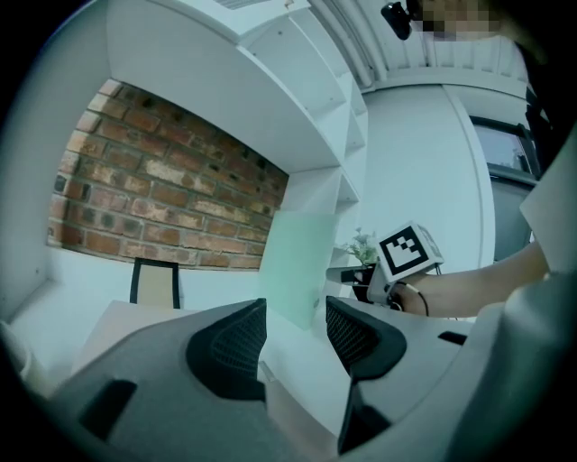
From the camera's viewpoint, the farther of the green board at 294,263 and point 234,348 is the green board at 294,263.
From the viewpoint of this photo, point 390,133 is 30.8 inches away.
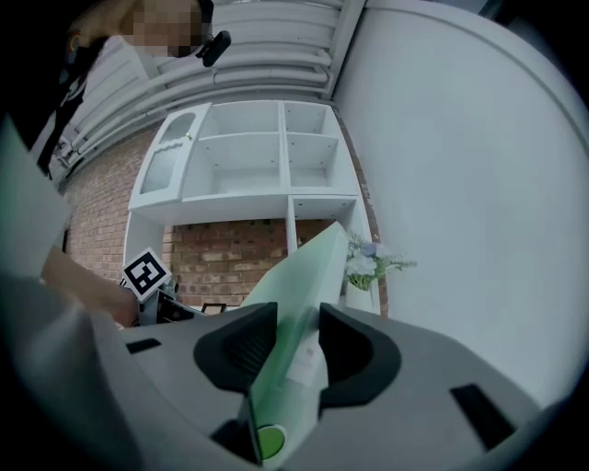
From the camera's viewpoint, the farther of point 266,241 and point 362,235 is point 266,241.
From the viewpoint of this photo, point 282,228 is 30.0 inches away.
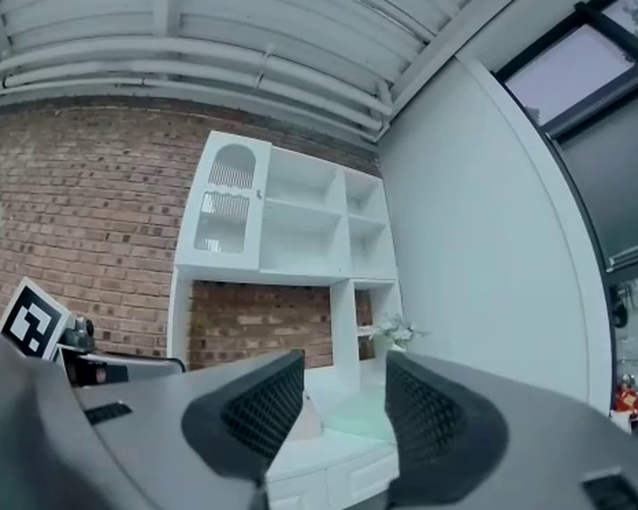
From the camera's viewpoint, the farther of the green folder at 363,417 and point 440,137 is point 440,137.
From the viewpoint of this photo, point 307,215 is 40.3 inches away.
